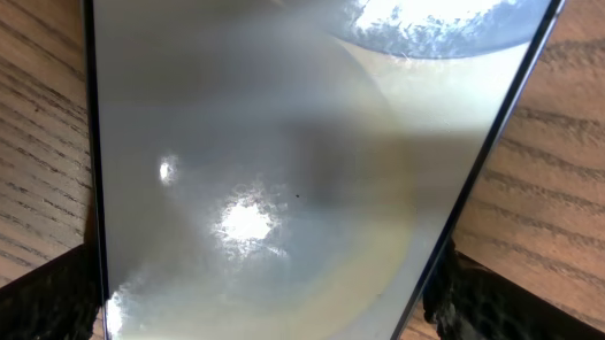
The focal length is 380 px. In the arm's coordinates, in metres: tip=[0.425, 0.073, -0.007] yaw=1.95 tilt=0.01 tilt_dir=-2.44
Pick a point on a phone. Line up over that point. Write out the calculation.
Phone: pixel (312, 53)
Going straight down, the gripper lands at: (267, 265)
Offset right in the image ≈ 0.008 m
Offset up in the image ≈ 0.055 m
Image right, in the arm's axes = (cos(yaw), sin(yaw)) = (cos(1.95), sin(1.95)) = (-0.370, 0.929)
Image up, in the arm's axes = (-sin(yaw), cos(yaw)) = (-0.929, -0.370)
Move = offset right × image right + offset up × image up = 0.008 × (-0.370, 0.929) + 0.055 × (-0.929, -0.370) = (-0.054, -0.013) m
Goal = tip + move = (0.425, 0.073) + (-0.054, -0.013) = (0.371, 0.060) m
Length of the move = √((-0.054)² + (-0.013)²) = 0.056 m
Lined up before the move (within 0.02 m)? 0.056 ≥ 0.02, so no
